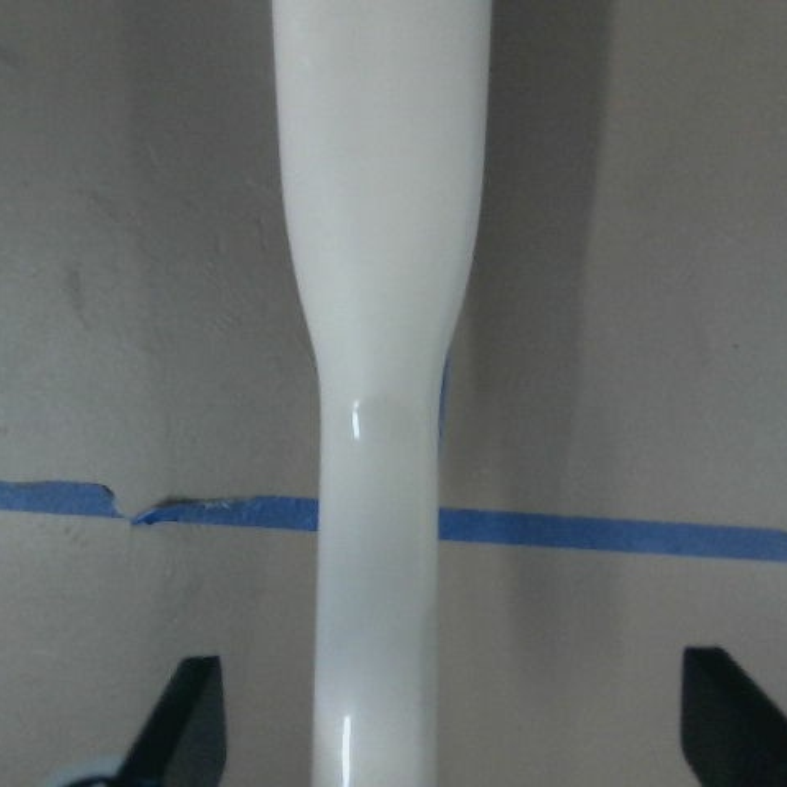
| up/down move to align with the white brush handle (tool frame) | Up 11.5 centimetres |
| the white brush handle z distance from camera | 13.2 centimetres |
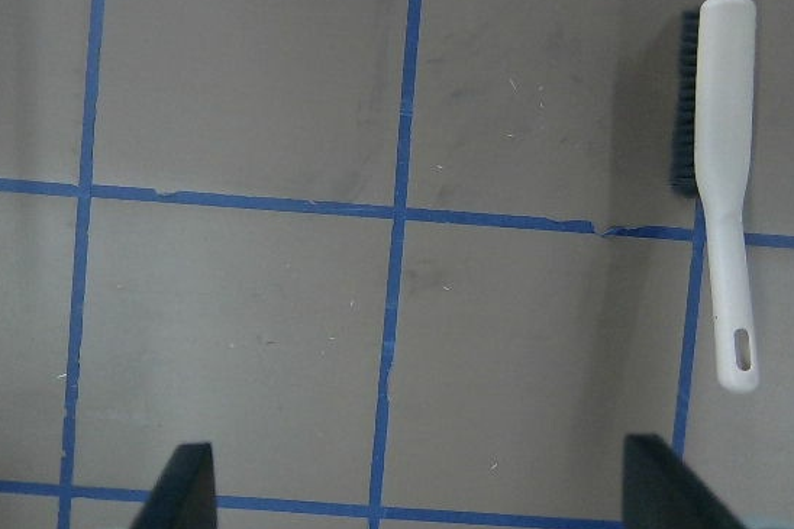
| up/down move to align with the white brush handle at pixel x=726, y=15 (tool frame) | Up 16.2 centimetres |
| the white brush handle at pixel x=726, y=15 z distance from camera | 46.8 centimetres |
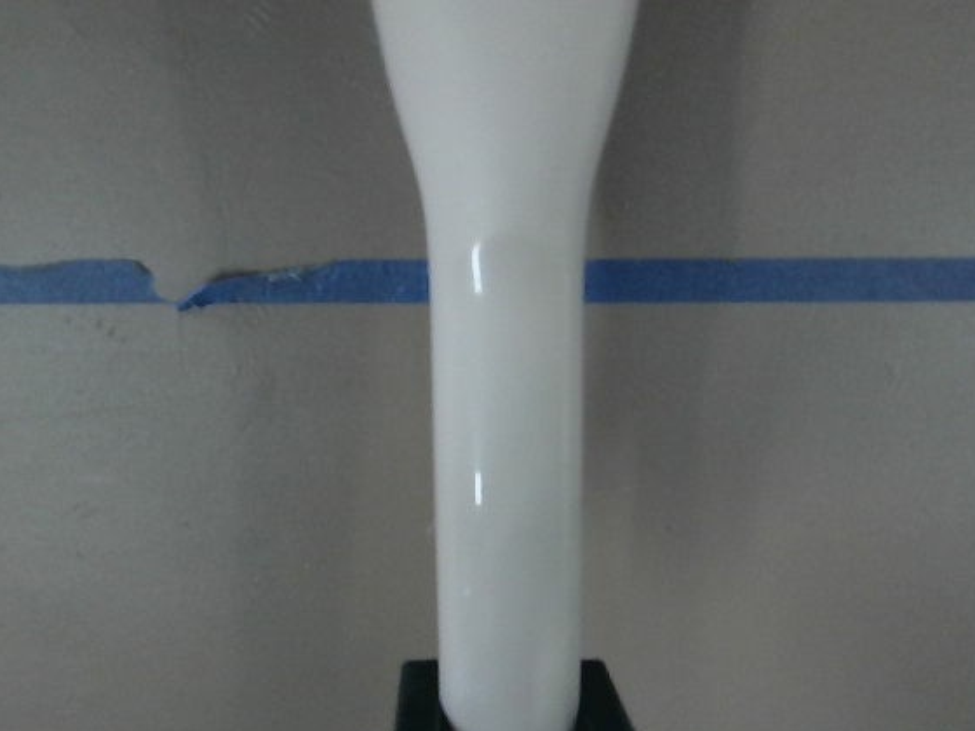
| up/down move to align with the white brush handle (tool frame) | Up 10.7 centimetres |
| the white brush handle z distance from camera | 10.7 centimetres |
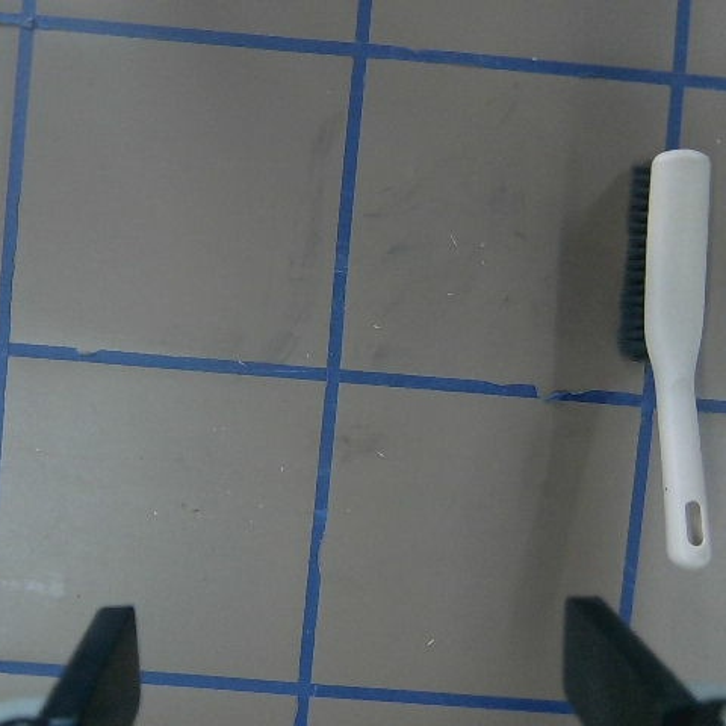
| up/down move to align with the white brush handle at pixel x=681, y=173 (tool frame) | Up 15.3 centimetres |
| the white brush handle z distance from camera | 46.3 centimetres |
